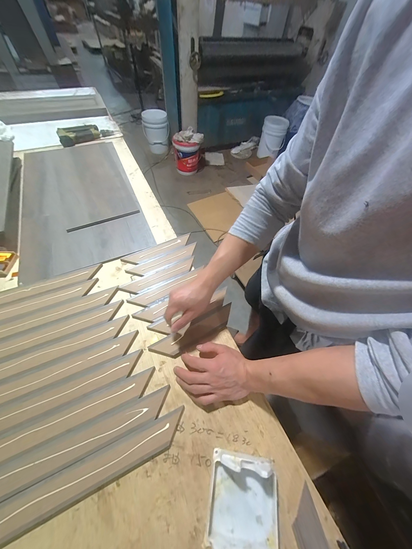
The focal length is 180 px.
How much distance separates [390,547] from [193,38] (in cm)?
367.0

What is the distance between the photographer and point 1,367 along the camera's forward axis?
0.382 meters

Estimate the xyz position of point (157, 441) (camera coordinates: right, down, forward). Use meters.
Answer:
(-0.087, 0.303, 0.333)

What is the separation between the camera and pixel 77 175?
728 mm

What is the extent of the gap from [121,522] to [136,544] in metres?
0.035

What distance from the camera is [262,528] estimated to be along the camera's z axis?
29.0 cm

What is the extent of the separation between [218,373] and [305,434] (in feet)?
3.219

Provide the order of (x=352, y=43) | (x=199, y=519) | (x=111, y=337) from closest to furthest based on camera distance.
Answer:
(x=352, y=43) → (x=199, y=519) → (x=111, y=337)

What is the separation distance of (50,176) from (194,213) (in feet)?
4.383

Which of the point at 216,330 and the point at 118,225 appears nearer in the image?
the point at 216,330

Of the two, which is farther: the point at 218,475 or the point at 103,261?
the point at 103,261

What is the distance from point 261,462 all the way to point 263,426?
61 millimetres

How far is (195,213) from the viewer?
194.3 centimetres

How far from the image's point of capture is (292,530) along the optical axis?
29.2cm

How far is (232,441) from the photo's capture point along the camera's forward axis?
34.6 cm

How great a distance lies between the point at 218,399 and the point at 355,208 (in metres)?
0.384

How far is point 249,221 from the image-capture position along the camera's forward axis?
1.204ft

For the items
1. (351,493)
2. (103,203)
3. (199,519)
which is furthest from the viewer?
(351,493)

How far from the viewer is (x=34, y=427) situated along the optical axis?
33.5 centimetres

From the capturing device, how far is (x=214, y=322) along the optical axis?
45.8cm

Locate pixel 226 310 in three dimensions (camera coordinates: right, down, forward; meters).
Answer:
(0.054, 0.092, 0.473)

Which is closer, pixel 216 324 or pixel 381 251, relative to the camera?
pixel 381 251

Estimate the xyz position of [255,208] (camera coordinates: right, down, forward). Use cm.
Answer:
(9.6, -12.9, 35.6)
